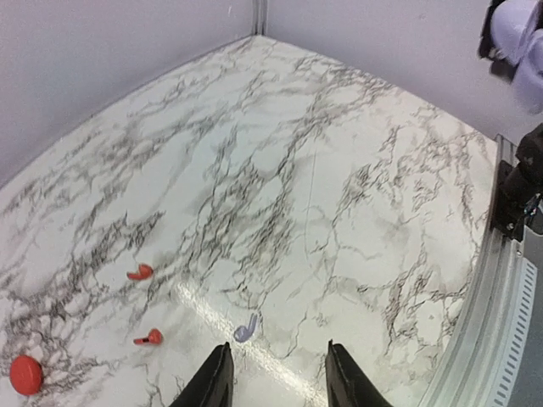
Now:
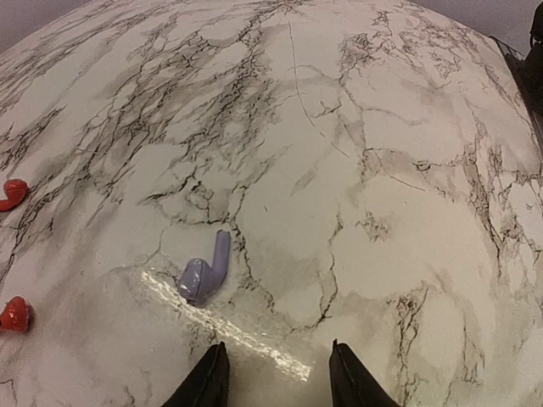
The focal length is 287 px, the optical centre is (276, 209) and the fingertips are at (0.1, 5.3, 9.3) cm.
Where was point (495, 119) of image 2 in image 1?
[440, 248]
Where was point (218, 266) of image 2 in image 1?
[250, 329]
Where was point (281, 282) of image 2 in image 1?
[274, 338]
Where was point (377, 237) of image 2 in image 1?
[321, 325]
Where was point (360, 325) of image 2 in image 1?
[302, 361]
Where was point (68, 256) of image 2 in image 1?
[181, 312]
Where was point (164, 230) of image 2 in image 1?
[228, 308]
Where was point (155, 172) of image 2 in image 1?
[225, 277]
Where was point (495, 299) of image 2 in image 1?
[377, 365]
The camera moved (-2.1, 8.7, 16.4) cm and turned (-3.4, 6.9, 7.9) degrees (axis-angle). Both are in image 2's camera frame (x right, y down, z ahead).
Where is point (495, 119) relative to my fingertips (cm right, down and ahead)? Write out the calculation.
Same point in image 1: (440, 248)
Lens distortion: too large to triangulate
Estimated depth ≈ 20.4 cm
Right of the camera ≈ 20.3 cm
Down from the camera ≈ -8.3 cm
From the fingertips = (right, down, depth) - fingertips = (20.3, -8.3, 20.4) - (0.1, 5.3, 9.3) = (20.2, -13.6, 11.1) cm
Between the fingers? no
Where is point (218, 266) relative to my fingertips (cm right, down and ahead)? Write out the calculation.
Same point in image 1: (250, 329)
Lens distortion: too large to triangulate
Estimated depth ≈ 11.4 cm
Right of the camera = (x - centre x) · depth / focal length = (218 - 276) · 11.4 / 287 = -2.3 cm
Down from the camera = (y - centre y) · depth / focal length = (266 - 209) · 11.4 / 287 = 2.3 cm
From the fingertips = (right, down, depth) - fingertips = (-2.3, 2.3, 11.4) - (0.1, 5.3, 9.3) = (-2.4, -3.0, 2.1) cm
Between the fingers? no
